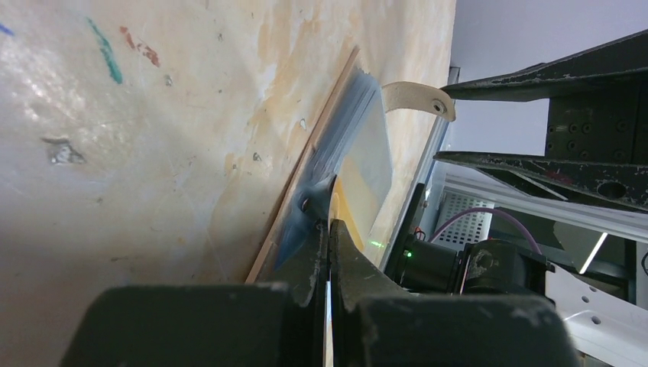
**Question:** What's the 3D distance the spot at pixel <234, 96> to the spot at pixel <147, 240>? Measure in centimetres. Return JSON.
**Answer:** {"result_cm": 4.4}

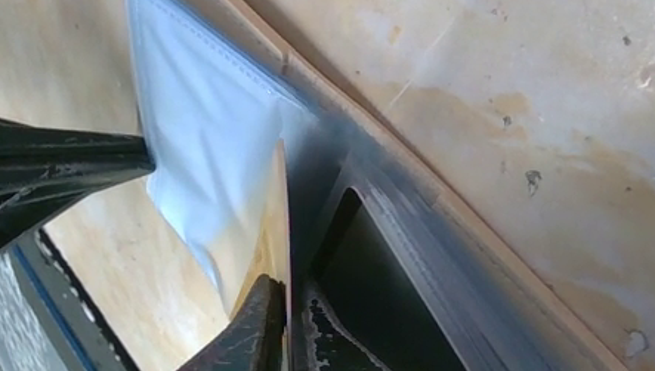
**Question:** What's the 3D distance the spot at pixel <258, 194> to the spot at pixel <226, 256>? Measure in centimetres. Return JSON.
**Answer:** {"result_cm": 3.5}

